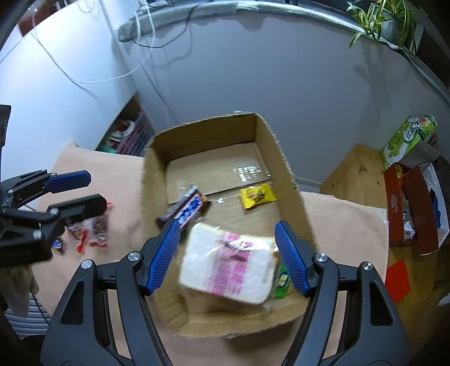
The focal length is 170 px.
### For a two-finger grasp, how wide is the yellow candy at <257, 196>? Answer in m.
0.027

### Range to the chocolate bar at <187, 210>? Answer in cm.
20.8

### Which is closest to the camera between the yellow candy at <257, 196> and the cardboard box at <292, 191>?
cardboard box

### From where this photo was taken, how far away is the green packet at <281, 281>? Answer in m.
0.173

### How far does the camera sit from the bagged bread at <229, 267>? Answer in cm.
16.4

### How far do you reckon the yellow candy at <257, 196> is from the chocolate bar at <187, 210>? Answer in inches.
3.7

